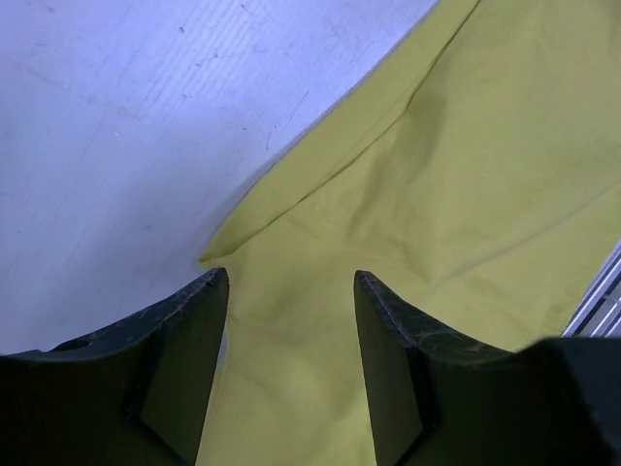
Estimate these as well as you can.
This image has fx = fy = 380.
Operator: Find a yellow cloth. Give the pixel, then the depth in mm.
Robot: (466, 175), 231 mm
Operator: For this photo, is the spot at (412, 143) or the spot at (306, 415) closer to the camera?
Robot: The spot at (412, 143).
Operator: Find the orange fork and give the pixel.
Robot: I don't see any orange fork in this image.
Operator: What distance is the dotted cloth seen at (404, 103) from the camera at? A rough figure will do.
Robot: There isn't a dotted cloth in this view.
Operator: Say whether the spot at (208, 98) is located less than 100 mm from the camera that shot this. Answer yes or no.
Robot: No.
